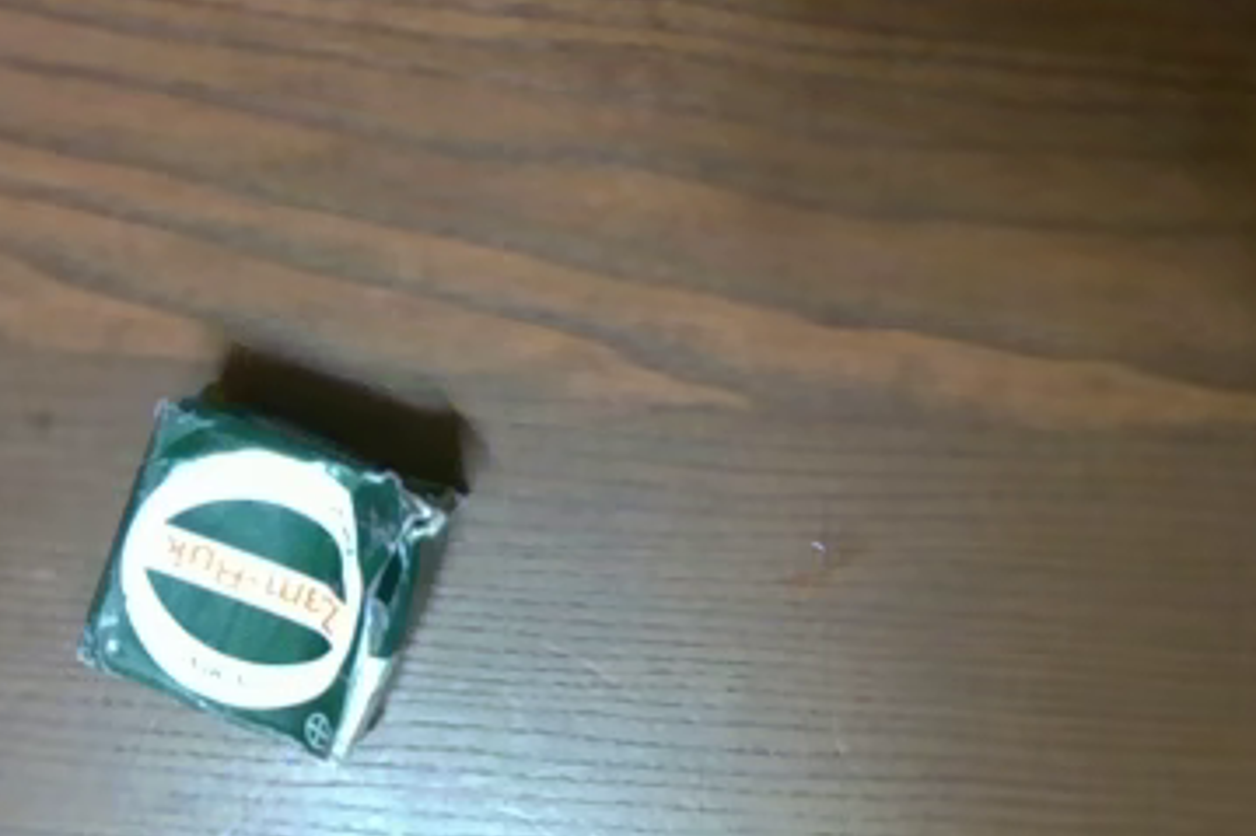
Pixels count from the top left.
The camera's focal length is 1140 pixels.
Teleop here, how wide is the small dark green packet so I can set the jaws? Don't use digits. six centimetres
